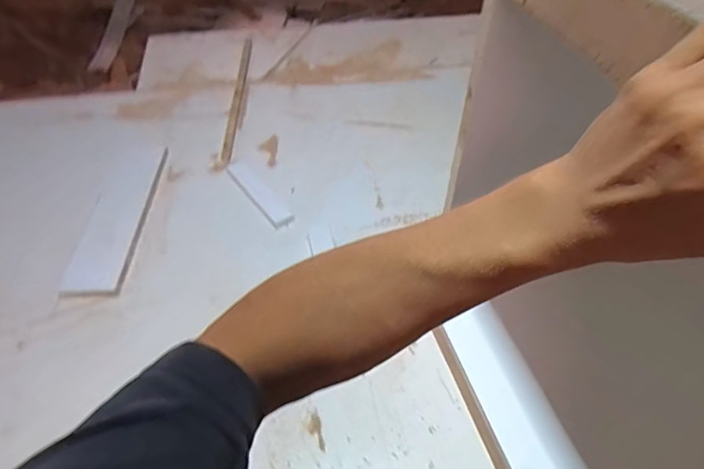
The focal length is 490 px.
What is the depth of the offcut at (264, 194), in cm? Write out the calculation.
Endpoints: (233, 162), (287, 224)
Physical size ≈ 16.3 cm
Size in the image = √((287 − 233)² + (224 − 162)²) = 82 px
Distance = focal length × physical size / size in the image = 490 × 16.3 / 82 = 97.4 cm
